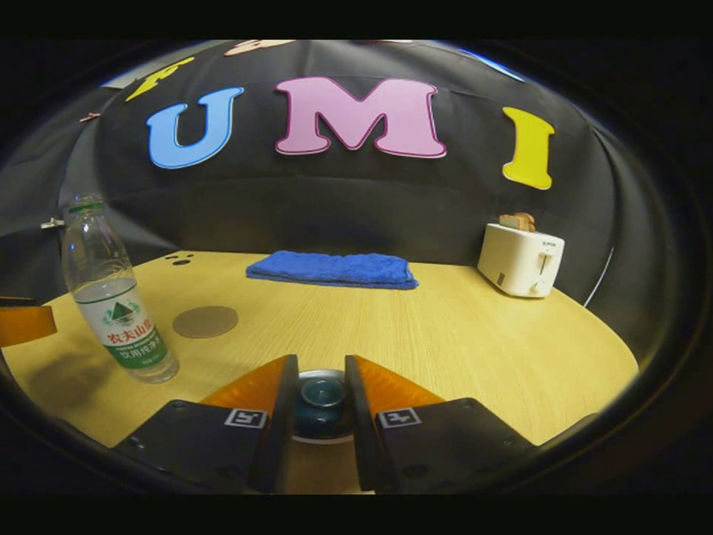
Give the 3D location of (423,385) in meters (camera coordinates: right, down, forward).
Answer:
(0.077, 0.141, 0.220)

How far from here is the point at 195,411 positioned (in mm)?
56

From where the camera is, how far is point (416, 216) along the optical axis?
616 millimetres

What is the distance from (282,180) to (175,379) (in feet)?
1.886

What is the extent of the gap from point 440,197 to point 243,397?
633 mm

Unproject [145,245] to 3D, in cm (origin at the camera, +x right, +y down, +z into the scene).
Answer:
(-80.4, -10.6, 64.4)

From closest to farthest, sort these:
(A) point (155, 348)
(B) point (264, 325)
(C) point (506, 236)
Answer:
1. (A) point (155, 348)
2. (B) point (264, 325)
3. (C) point (506, 236)

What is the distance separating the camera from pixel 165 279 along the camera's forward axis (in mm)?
462

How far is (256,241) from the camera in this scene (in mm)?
678

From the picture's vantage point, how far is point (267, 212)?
62.7 cm

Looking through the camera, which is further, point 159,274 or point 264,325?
point 159,274

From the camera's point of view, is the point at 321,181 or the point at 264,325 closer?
the point at 264,325

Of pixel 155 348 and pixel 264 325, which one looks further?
pixel 264 325

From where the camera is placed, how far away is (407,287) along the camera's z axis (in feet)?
1.638

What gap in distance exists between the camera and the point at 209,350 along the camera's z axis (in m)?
0.245

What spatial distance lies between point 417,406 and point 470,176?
634 mm

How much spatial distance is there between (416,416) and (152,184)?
0.966 meters

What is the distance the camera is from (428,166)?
542 millimetres

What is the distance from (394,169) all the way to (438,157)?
0.124 meters

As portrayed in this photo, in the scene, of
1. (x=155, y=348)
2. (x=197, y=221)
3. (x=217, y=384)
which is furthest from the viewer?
(x=197, y=221)

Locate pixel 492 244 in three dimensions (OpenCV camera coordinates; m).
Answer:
(0.371, -0.070, 0.566)

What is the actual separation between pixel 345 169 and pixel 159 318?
562mm

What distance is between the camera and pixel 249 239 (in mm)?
676
